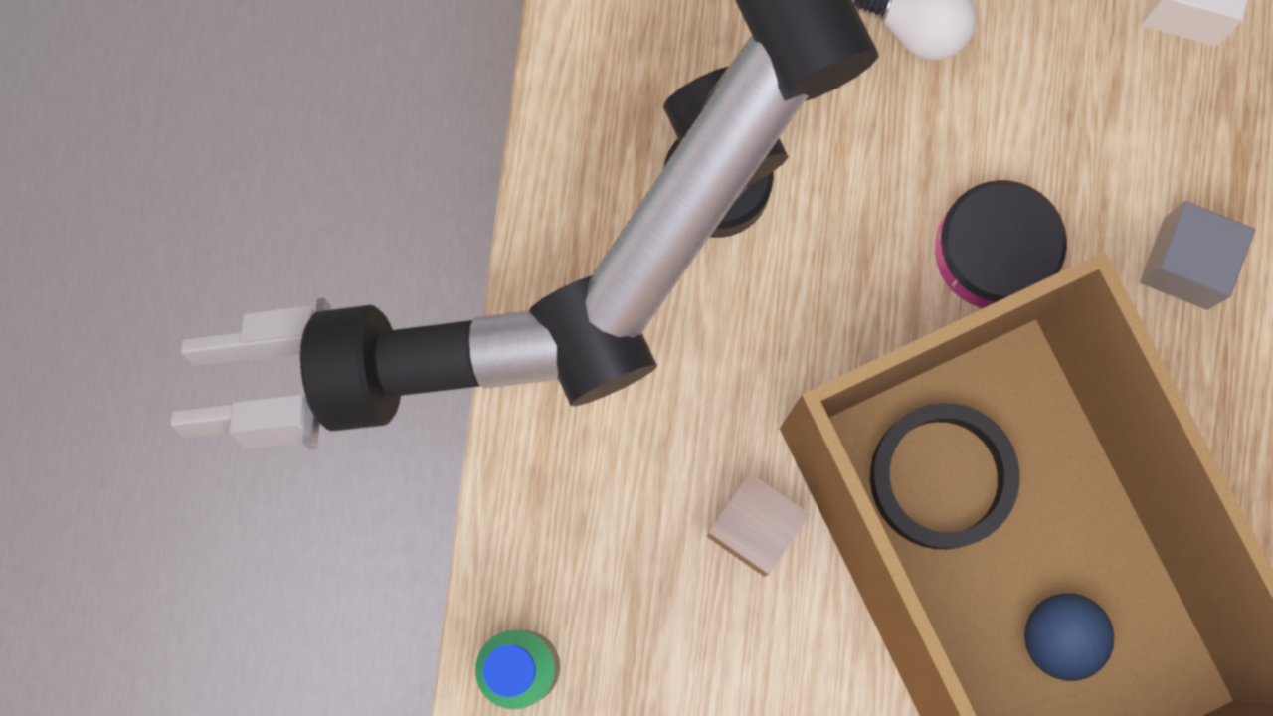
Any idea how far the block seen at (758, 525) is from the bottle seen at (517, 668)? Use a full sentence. The block seen at (758, 525) and the bottle seen at (517, 668) are 197 millimeters apart.
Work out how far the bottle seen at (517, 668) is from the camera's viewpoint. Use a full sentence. The z-distance from the camera to the bottle seen at (517, 668) is 1022 millimeters.
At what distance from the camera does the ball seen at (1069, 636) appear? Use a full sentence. The camera is separated from the ball seen at (1069, 636) by 1104 millimeters.
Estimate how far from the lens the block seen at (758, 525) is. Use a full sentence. In this image, the depth of the block seen at (758, 525) is roughly 1127 millimeters.
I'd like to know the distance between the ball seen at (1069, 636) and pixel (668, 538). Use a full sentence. In the real scene, the ball seen at (1069, 636) and pixel (668, 538) are separated by 268 millimeters, point to point.
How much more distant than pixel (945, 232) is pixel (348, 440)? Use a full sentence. Measured from the camera, pixel (348, 440) sits behind pixel (945, 232) by 737 millimeters.
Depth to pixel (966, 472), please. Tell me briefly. Pixel (966, 472) is at a depth of 1177 millimeters.
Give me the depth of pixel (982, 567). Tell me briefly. Pixel (982, 567) lies at roughly 1167 millimeters from the camera.
